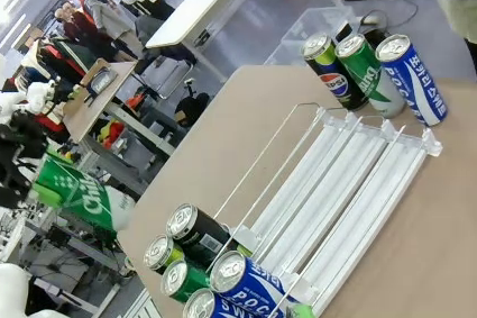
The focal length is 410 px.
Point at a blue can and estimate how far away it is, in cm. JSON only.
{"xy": [239, 281], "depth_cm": 43.3}
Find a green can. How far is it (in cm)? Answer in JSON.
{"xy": [182, 279], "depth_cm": 51.1}
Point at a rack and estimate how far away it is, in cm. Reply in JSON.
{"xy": [311, 234], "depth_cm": 57.4}
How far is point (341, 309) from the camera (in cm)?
47.8
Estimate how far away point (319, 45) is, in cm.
57.5
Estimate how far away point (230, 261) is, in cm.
45.8
